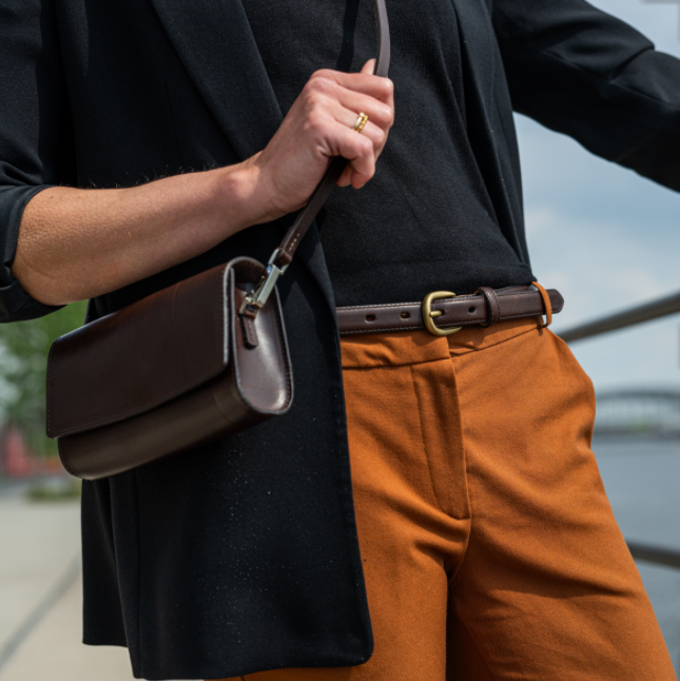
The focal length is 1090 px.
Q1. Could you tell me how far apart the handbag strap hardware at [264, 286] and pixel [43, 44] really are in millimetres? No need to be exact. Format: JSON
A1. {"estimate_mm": 327}

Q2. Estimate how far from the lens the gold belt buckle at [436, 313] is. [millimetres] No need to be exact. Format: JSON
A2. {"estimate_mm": 991}

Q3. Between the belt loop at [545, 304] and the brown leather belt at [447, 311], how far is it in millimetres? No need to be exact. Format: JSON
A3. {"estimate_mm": 128}

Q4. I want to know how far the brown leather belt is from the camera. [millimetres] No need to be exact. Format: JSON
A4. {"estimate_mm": 998}

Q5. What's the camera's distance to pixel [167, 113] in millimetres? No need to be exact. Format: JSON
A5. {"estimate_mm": 998}

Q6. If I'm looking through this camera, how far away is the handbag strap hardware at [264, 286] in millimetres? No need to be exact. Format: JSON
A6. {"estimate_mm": 908}

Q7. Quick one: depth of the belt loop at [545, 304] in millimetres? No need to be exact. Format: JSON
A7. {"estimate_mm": 1072}

